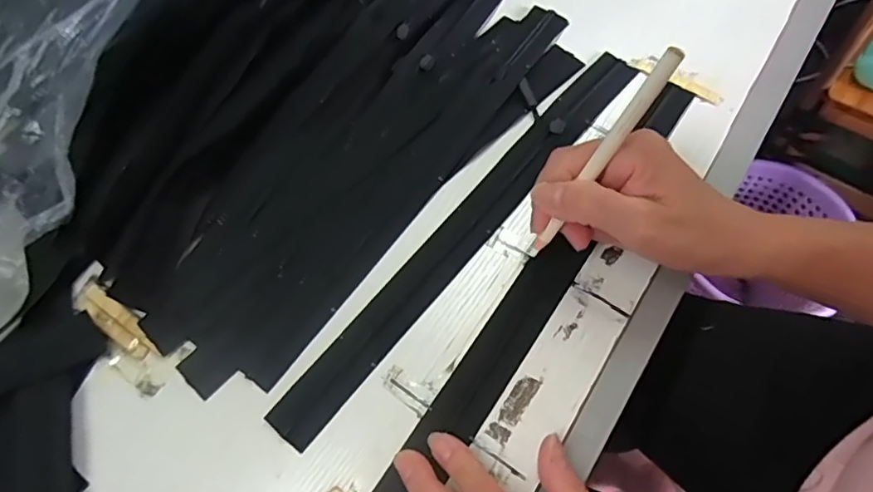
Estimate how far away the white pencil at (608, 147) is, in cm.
30.1
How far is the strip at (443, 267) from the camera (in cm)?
37.6
